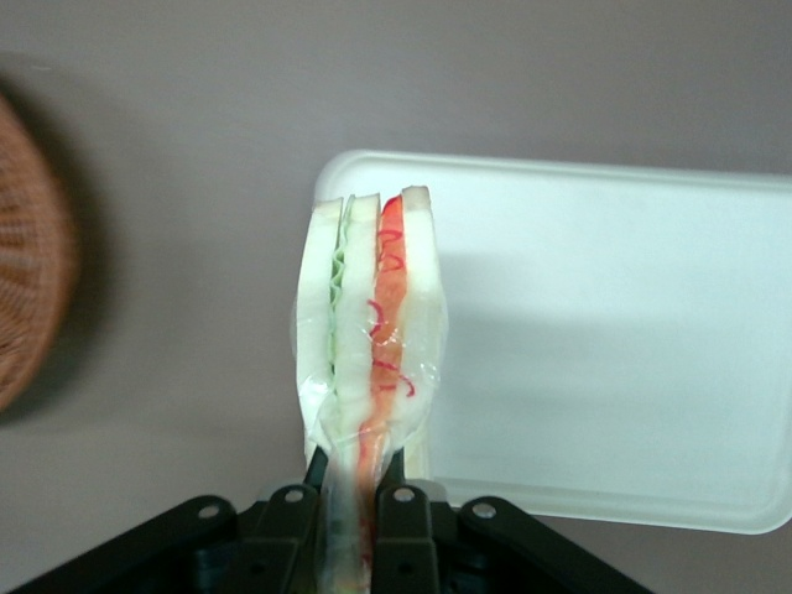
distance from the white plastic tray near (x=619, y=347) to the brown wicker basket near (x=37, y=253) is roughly 430 mm
